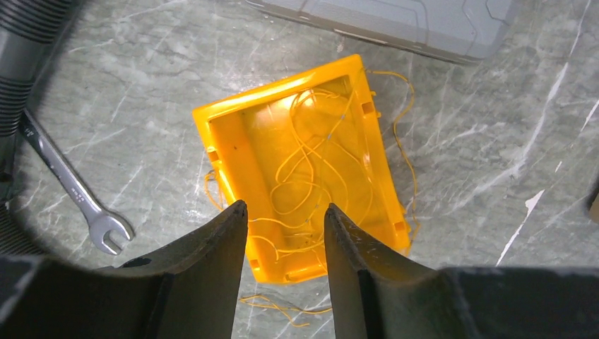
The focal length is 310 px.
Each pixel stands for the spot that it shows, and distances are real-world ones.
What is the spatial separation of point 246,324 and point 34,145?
29.0 centimetres

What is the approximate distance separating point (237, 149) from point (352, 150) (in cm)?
10.6

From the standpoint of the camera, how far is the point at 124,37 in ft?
0.90

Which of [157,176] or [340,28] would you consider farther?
[157,176]

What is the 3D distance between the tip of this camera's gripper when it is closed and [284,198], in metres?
0.15

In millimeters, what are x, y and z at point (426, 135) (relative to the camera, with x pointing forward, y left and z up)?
(278, -117, 33)

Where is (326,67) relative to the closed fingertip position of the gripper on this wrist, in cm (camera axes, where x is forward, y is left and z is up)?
(4.6, -2.4, 8.4)

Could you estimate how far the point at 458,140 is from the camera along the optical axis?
0.910 feet

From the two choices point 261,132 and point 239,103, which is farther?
point 261,132

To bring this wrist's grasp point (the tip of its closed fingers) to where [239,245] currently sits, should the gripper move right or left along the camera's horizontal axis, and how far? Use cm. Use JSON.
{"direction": "left", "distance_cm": 1.9}

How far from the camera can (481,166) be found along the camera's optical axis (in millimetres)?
282

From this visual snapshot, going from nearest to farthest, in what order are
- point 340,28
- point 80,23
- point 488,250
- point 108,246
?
1. point 340,28
2. point 80,23
3. point 488,250
4. point 108,246

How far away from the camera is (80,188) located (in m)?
0.31

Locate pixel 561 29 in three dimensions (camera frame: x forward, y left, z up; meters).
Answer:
(0.249, -0.217, 0.117)

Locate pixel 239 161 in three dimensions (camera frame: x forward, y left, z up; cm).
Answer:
(24.6, 4.7, 0.8)

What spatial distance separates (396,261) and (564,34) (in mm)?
293

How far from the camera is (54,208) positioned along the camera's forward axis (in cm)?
32.6

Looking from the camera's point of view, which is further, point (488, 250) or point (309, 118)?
point (488, 250)

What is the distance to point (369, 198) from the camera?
29.5cm

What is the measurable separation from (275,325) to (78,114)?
0.30 meters

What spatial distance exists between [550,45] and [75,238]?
0.50 meters

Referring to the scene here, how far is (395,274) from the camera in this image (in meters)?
0.07

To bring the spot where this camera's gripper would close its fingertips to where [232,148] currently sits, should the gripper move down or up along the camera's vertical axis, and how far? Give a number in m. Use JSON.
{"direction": "up", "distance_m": 0.035}

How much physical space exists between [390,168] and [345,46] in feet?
0.39

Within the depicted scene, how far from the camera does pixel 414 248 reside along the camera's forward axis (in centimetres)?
30.8

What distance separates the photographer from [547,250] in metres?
0.30

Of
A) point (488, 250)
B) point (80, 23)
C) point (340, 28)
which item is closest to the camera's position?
point (340, 28)
